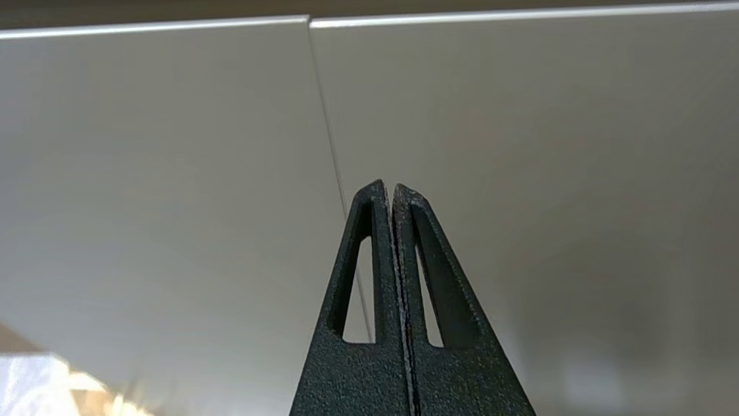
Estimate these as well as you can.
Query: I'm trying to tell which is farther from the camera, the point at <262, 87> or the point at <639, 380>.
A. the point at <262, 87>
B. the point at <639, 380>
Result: B.
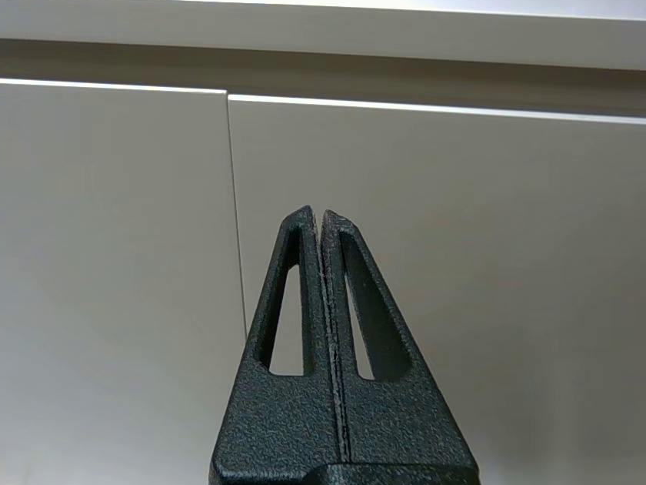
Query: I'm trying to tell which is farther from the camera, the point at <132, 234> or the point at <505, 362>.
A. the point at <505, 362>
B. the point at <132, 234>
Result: A.
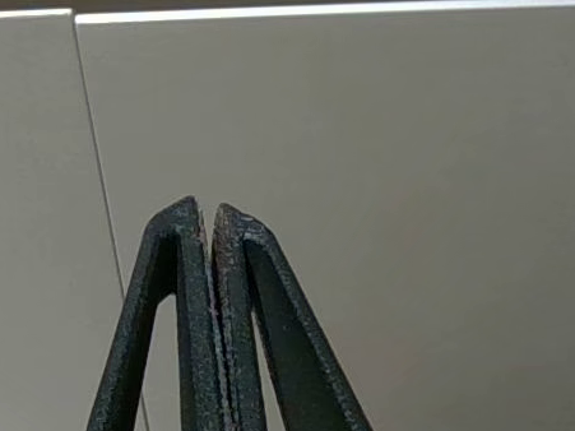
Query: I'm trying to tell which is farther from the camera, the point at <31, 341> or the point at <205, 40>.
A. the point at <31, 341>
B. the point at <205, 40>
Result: A.
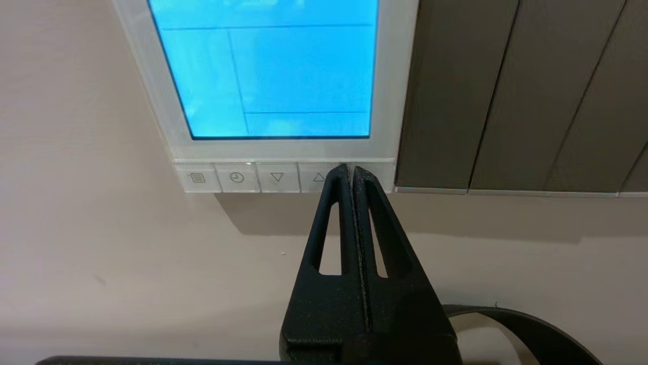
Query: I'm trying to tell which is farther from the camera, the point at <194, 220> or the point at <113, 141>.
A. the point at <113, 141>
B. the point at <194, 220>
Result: B.
